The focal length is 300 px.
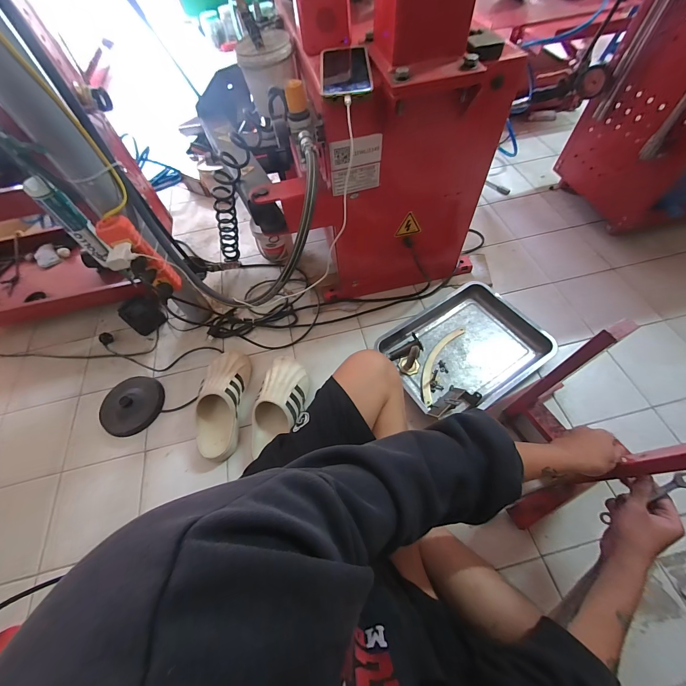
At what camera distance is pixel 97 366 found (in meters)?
0.846

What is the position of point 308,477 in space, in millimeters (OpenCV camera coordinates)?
(-24, 94, 207)

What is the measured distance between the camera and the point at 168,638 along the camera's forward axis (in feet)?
0.354

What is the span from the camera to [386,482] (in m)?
0.267

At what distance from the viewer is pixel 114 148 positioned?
0.787m

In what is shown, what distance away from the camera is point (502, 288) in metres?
0.889

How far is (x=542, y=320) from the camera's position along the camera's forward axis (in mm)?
816

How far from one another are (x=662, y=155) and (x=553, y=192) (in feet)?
1.116

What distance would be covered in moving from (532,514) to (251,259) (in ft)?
3.323

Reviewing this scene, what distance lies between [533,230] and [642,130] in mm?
357

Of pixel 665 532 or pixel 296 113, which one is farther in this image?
pixel 296 113

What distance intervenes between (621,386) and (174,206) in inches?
64.01

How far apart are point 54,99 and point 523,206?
49.98 inches

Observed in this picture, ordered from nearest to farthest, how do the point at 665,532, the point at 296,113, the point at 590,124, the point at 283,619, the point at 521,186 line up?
1. the point at 283,619
2. the point at 665,532
3. the point at 296,113
4. the point at 590,124
5. the point at 521,186

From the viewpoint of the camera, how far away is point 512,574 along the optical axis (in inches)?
21.53

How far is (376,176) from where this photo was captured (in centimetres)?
60.1

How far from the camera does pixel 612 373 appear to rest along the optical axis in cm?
72.0

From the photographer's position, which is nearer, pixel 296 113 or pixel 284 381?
pixel 296 113

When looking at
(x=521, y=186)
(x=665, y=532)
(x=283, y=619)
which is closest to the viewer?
(x=283, y=619)

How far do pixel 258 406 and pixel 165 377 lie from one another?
0.333 m

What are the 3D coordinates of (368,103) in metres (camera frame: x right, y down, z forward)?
(0.042, -0.395, 0.489)

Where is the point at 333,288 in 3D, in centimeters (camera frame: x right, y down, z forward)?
(-3.0, -16.5, 89.1)

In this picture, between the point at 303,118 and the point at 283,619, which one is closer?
the point at 283,619
